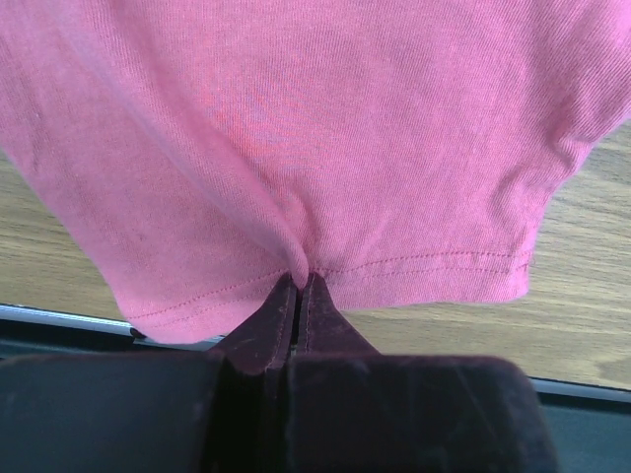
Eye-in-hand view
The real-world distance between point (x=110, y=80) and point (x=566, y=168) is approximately 5.5 inches.
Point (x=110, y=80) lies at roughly 4.0 inches from the camera.
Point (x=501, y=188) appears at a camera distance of 5.1 inches.
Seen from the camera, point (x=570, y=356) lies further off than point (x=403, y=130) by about 2.6 inches.
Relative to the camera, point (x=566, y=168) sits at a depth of 4.9 inches.
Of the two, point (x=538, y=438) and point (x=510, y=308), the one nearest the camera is point (x=538, y=438).
